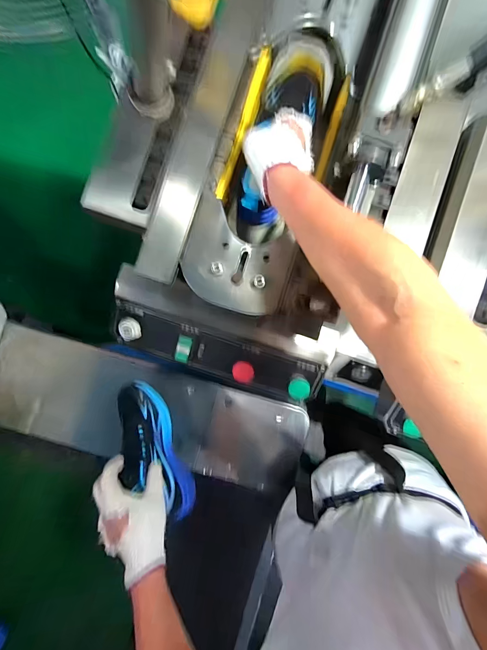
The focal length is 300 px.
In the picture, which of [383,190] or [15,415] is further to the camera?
[15,415]

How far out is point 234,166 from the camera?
48.5cm

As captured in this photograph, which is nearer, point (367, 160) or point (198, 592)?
point (367, 160)

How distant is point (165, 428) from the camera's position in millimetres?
594

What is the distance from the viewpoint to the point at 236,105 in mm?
463

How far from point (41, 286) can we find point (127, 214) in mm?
1519

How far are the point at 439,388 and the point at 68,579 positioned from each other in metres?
1.148

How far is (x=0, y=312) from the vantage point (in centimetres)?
66.7

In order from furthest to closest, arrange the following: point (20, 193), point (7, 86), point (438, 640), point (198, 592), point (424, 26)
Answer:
point (20, 193), point (7, 86), point (198, 592), point (424, 26), point (438, 640)

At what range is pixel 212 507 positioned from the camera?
0.752m

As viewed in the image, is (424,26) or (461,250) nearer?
(424,26)

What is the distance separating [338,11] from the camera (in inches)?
18.16

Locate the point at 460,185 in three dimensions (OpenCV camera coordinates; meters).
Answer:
(0.353, -0.227, 0.487)

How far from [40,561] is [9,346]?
2.004ft

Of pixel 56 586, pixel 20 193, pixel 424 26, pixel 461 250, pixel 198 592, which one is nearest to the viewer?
pixel 424 26

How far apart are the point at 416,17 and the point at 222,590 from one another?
1085 millimetres

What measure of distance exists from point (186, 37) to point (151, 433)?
25.99 inches

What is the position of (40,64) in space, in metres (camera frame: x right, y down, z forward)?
(-0.915, -1.169, 1.346)

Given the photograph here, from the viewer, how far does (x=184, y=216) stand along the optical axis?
45.3 cm

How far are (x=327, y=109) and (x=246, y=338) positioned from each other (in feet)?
1.397

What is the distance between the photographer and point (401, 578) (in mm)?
219

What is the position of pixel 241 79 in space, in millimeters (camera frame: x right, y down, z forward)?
(-3, -373, 456)

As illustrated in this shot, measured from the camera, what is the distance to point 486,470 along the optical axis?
0.507 feet
